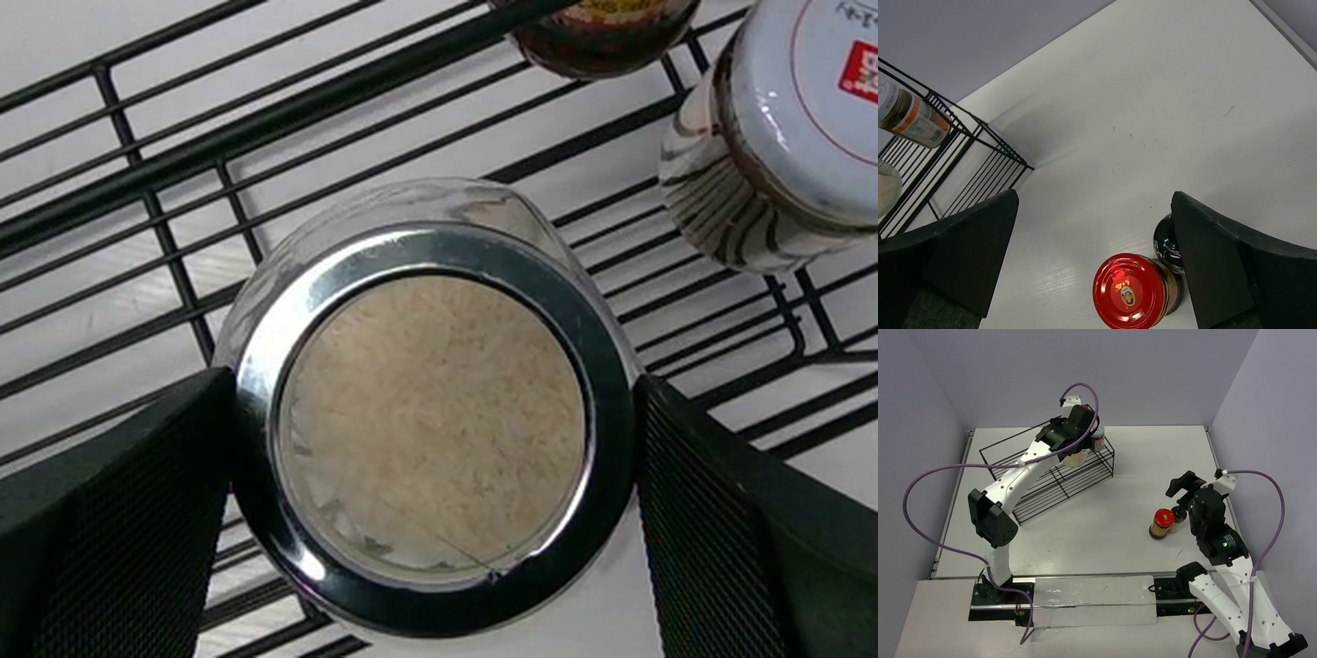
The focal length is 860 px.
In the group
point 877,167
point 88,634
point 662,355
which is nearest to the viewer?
point 88,634

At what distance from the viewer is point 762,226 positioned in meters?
0.205

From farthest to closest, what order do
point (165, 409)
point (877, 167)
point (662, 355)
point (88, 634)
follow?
point (662, 355) → point (877, 167) → point (165, 409) → point (88, 634)

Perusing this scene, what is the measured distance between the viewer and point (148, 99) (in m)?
0.410

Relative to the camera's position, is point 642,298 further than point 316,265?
Yes

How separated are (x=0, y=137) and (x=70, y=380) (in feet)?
0.407

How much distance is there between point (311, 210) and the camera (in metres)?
0.404

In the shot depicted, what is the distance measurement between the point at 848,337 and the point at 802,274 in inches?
1.56

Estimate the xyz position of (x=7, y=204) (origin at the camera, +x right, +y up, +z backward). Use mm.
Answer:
(-204, 59, -408)

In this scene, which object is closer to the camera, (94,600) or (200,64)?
(94,600)

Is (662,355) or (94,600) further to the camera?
(662,355)

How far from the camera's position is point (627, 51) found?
9.28 inches

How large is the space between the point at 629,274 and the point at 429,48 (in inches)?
9.91

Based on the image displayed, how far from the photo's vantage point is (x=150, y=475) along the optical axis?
0.366 feet

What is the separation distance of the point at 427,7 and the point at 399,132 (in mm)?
62

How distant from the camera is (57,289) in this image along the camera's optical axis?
0.408 metres

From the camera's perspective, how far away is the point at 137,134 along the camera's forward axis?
41.0 cm

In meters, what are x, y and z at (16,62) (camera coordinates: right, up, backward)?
(-0.205, 0.130, -0.414)

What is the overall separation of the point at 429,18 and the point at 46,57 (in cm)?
18.7

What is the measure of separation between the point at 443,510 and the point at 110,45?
361mm

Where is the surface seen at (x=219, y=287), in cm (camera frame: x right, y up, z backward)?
(-10.2, 2.0, -40.5)

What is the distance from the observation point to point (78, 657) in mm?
94

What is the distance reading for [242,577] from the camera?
39.7 cm
